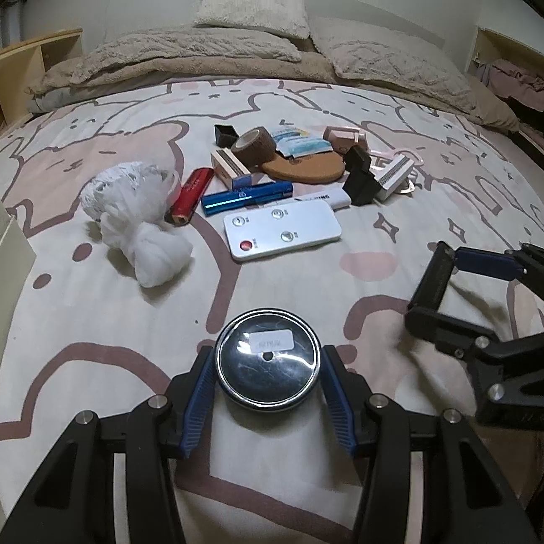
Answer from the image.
- Please determine how far apart the round black tin at [267, 363] and the lighter at [431, 277] are.
- 11.3 centimeters.
- Which has the larger depth value, the round black tin at [267, 363] or the lighter at [431, 277]?
- The lighter.
- I'm curious how wide the round black tin at [267, 363] is.
- 4.6 centimeters.
